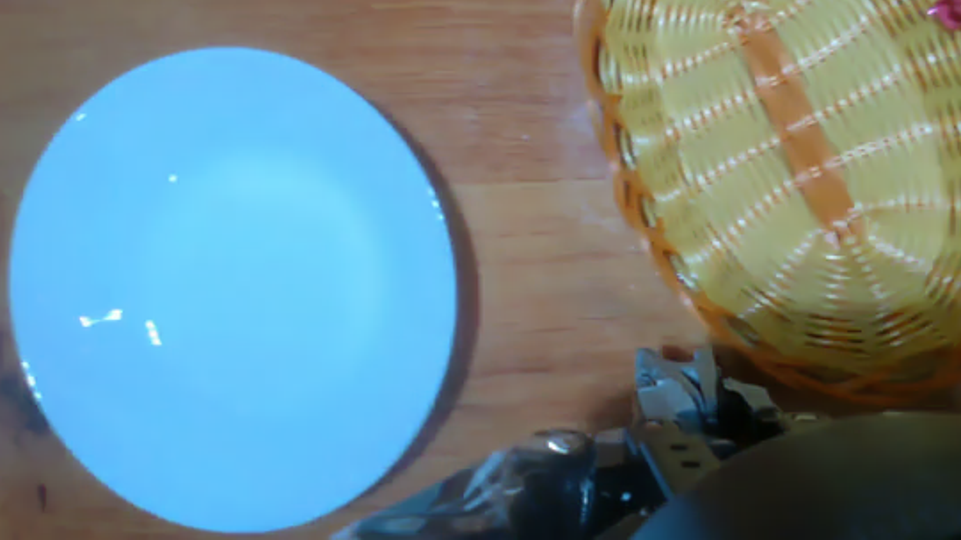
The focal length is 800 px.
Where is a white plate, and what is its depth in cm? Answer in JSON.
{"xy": [221, 285], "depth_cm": 36.7}
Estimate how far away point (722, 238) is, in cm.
31.7
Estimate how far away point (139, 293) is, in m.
0.361
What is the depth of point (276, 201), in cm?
36.2
